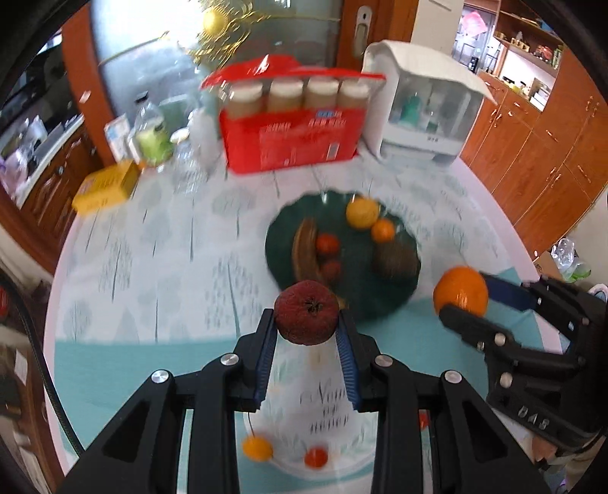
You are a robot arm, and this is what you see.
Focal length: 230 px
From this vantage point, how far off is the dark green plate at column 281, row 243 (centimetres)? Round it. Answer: 34 centimetres
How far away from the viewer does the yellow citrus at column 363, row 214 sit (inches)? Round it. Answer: 14 inches
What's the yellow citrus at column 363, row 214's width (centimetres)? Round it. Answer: 5 centimetres
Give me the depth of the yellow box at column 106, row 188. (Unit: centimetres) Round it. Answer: 37 centimetres
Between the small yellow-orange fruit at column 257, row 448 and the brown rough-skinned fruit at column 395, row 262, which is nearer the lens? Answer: The small yellow-orange fruit
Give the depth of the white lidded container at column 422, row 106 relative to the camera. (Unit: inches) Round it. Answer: 15 inches
